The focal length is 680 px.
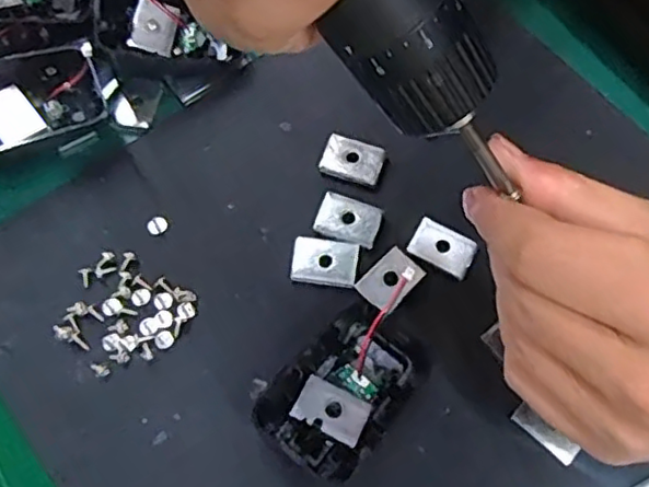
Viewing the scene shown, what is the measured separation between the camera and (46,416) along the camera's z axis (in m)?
0.285

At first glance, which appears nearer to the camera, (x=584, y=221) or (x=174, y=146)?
(x=584, y=221)

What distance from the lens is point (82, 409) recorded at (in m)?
0.285

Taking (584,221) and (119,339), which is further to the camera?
(119,339)

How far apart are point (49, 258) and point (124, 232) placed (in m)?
0.033

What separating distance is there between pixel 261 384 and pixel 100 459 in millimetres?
69

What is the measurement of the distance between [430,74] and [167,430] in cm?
18.5

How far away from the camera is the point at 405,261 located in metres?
0.301

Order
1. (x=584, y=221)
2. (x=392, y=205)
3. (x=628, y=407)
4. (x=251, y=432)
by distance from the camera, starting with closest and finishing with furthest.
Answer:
1. (x=628, y=407)
2. (x=584, y=221)
3. (x=251, y=432)
4. (x=392, y=205)

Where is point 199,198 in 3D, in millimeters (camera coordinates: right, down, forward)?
(-58, -21, 320)

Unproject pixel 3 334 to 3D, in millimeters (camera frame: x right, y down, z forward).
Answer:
(-135, 38, 296)

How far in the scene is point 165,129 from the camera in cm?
33.5

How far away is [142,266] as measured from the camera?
30.6 centimetres

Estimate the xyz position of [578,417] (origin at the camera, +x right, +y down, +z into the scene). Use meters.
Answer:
(0.077, 0.053, 0.206)

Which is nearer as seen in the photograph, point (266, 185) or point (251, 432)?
point (251, 432)

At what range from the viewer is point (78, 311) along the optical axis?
29.8 cm

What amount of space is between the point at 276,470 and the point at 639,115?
0.248 meters

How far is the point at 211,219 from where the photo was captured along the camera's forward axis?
1.037ft

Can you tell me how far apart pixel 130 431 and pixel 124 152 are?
13.1cm

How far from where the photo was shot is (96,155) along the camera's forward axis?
33.5cm

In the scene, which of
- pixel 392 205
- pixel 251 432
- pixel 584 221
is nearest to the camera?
pixel 584 221

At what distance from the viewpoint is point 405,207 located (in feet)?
1.026

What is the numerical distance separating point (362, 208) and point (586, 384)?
14.1 centimetres
